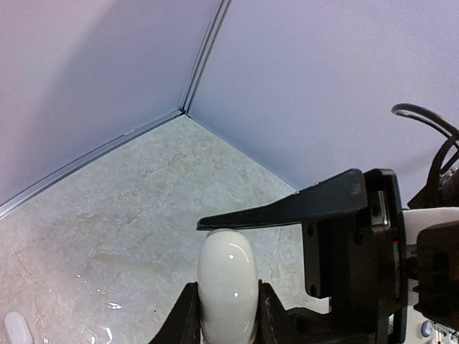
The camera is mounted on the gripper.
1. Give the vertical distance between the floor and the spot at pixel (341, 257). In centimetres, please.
Its height is 35.7 centimeters.
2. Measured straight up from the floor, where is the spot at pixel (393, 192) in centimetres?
It's 40.4 centimeters up.
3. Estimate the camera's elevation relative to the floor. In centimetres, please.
It's 44.6 centimeters up.
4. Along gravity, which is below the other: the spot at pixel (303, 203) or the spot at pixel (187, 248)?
The spot at pixel (187, 248) is lower.
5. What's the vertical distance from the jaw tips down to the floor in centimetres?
The drop is 35.3 centimeters.
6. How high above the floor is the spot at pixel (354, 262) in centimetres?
It's 37.1 centimeters up.
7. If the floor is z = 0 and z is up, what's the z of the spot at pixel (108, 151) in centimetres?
It's 0.0 centimeters up.
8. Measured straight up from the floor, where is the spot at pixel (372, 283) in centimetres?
Its height is 37.6 centimeters.
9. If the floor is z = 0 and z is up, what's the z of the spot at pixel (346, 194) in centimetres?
It's 39.6 centimeters up.
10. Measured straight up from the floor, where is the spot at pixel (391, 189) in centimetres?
It's 40.5 centimeters up.
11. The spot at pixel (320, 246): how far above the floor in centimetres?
Its height is 35.0 centimeters.
